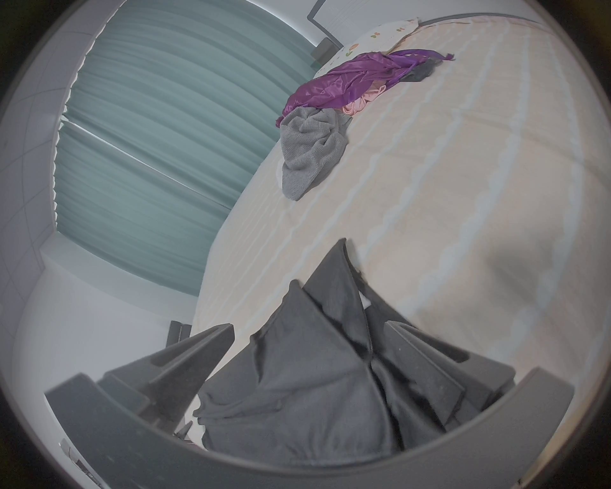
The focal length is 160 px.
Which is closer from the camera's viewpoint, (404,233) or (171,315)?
(404,233)

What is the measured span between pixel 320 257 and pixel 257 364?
19.8 cm

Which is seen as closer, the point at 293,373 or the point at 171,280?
the point at 293,373

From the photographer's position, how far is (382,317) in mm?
130

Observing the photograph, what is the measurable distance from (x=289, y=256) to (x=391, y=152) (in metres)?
0.231

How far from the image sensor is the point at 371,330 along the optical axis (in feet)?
0.424

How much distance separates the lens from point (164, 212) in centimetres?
137.6

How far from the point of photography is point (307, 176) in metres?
0.305

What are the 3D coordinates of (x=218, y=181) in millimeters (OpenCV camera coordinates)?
(-832, -596, 1402)

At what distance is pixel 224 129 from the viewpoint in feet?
3.796

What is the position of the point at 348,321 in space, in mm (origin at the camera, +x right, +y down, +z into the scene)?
(41, 74, 148)

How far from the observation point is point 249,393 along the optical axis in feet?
0.667

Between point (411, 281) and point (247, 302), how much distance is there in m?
0.330

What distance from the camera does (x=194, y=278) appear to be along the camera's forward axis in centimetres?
199.6

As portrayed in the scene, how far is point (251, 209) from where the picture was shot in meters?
0.662

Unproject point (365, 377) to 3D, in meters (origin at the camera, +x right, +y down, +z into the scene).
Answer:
(0.049, 0.109, 0.108)

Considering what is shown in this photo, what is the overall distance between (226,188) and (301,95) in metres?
1.387

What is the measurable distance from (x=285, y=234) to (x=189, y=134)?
4.994 feet

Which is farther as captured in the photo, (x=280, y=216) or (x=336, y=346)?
(x=280, y=216)

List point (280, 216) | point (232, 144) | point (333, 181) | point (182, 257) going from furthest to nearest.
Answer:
point (182, 257) > point (232, 144) > point (280, 216) > point (333, 181)

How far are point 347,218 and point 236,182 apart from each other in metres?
1.543

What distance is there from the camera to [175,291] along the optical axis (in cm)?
200.5

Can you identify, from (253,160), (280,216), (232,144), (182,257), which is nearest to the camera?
(280,216)
